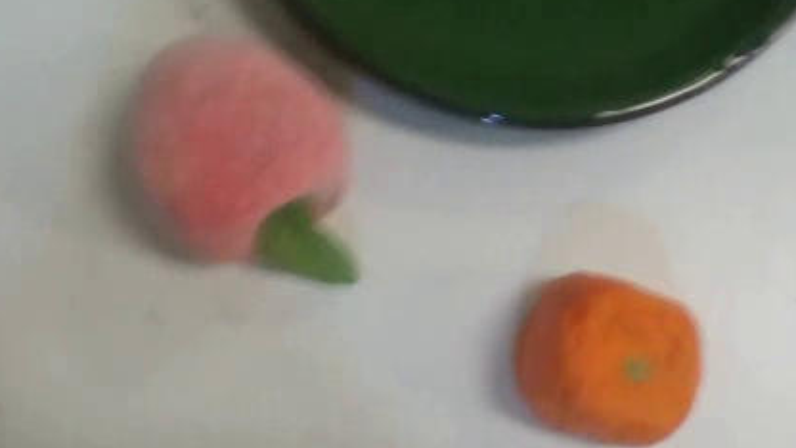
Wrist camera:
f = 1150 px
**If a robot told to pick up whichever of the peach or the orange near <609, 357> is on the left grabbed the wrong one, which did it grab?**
The orange.

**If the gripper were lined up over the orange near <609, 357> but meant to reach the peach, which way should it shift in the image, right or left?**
Left.

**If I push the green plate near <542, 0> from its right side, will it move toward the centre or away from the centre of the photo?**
Toward the centre.

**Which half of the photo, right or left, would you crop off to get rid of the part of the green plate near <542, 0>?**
Right.

